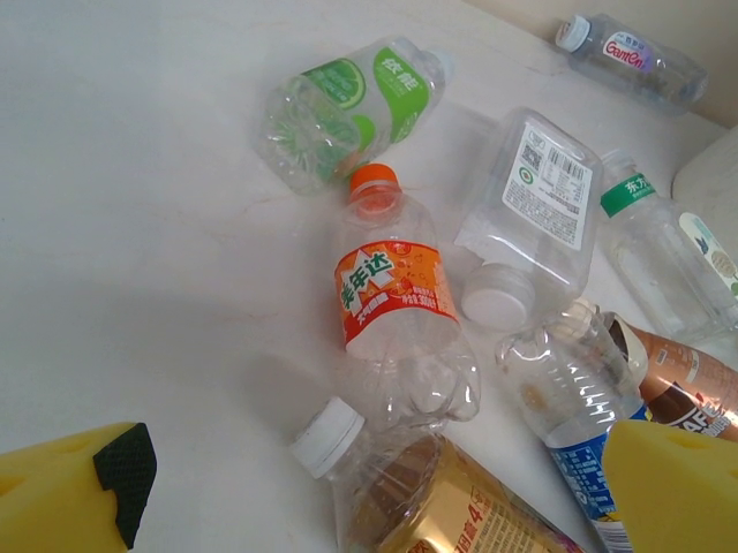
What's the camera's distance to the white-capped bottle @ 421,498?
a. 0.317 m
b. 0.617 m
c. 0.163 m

c. 0.163 m

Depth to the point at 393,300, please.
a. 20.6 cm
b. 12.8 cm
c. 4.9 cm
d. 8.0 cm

a. 20.6 cm

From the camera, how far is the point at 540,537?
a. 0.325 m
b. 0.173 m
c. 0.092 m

b. 0.173 m

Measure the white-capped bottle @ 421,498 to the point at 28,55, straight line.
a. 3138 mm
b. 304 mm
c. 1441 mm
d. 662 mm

b. 304 mm

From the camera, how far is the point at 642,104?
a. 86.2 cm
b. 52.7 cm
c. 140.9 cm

b. 52.7 cm

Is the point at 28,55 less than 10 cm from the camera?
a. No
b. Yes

a. No

